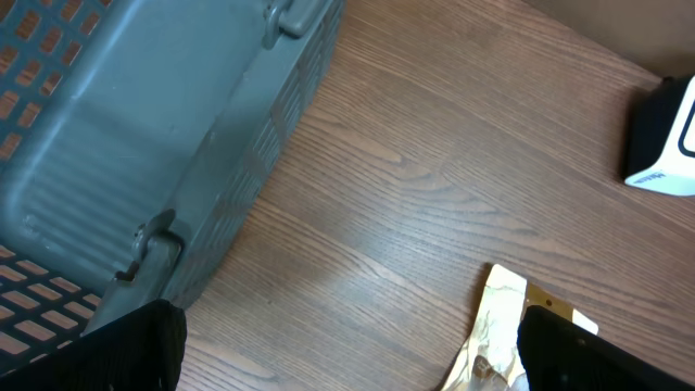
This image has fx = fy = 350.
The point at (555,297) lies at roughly 16.4 in from the camera.
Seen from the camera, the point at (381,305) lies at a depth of 15.9 in.
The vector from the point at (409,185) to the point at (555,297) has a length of 8.6 in.
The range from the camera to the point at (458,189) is 16.6 in.
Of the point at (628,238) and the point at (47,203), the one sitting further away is the point at (628,238).
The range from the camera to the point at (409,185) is 16.4 in.
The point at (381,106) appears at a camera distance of 16.7 in.
